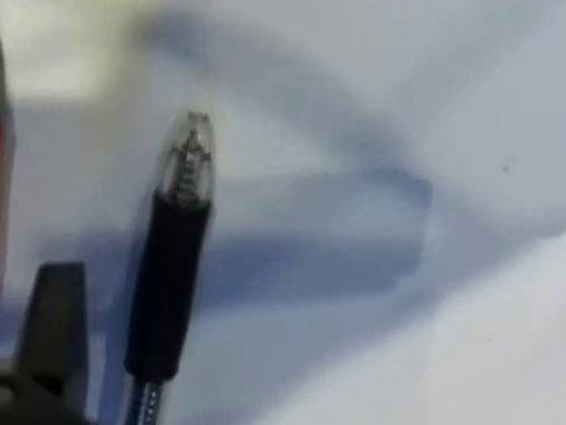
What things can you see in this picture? A pen with a dark grip and a clear tip, a dark piece at the lower left, a sliver of something at the left edge, and a pale surface with bluish shadows.
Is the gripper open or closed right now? Can't tell from this view
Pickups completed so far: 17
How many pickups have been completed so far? So far, 17 pickups have been completed.
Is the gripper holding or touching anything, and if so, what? Nothing that I can clearly see
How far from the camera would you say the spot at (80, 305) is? 14.0 centimeters
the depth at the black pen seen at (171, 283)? 17.9 centimeters
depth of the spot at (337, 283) 20.0 centimeters
